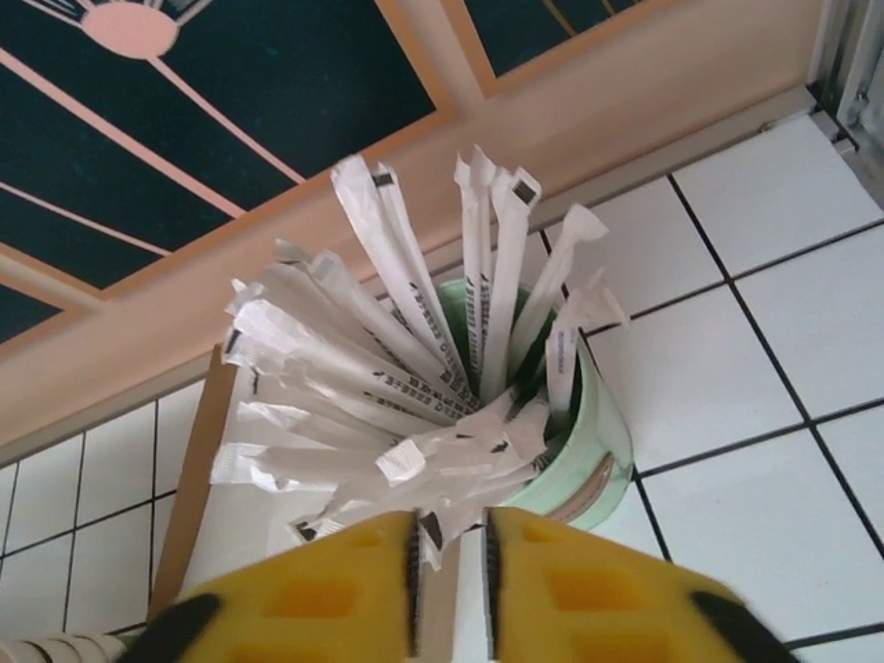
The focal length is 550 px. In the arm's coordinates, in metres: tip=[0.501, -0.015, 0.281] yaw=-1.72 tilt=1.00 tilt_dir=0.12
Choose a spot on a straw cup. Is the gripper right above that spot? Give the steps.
Straw cup: pixel (601, 442)
Where the gripper would land: (635, 591)
Error right in the image ~ 0.007 m (measured parallel to the ground, though from here the point appears left of the landing spot)
Error up in the image ~ 0.057 m
Image right, in the arm's axes = (cos(yaw), sin(yaw)) = (cos(-1.72), sin(-1.72)) = (-0.149, -0.989)
Image up, in the arm's axes = (-sin(yaw), cos(yaw)) = (0.989, -0.149)
Move = error right * image right + error up * image up = 0.007 * (-0.149, -0.989) + 0.057 * (0.989, -0.149) = (0.055, -0.015) m
New position = tip + move = (0.501, -0.015) + (0.055, -0.015) = (0.556, -0.030) m
Distance to move = sqrt(0.055**2 + (-0.015)**2) = 0.057 m
Lined up (within 0.02 m)? 0.057 >= 0.02, so no
